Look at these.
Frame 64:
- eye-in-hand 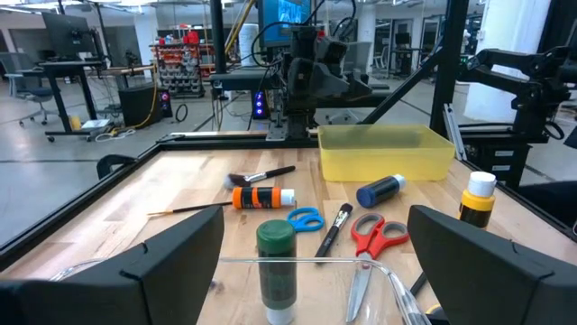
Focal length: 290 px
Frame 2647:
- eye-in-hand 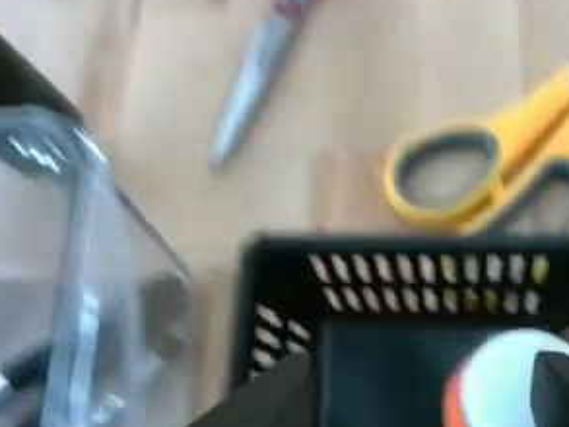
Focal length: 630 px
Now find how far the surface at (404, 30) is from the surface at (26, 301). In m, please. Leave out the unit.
0.2
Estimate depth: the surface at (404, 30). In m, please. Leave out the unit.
0.3
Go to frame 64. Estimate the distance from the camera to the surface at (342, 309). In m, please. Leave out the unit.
0.3
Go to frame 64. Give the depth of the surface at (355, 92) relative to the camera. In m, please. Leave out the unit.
0.6
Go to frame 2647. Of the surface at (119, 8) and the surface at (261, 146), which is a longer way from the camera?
surface at (119, 8)
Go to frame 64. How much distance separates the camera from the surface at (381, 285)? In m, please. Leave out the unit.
0.3
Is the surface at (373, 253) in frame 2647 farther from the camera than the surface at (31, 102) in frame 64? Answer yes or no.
No.
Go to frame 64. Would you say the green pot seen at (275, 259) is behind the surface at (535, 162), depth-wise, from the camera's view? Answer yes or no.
No.
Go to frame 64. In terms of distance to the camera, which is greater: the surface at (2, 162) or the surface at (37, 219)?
surface at (2, 162)
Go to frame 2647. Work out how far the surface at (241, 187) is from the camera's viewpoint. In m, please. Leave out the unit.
0.3
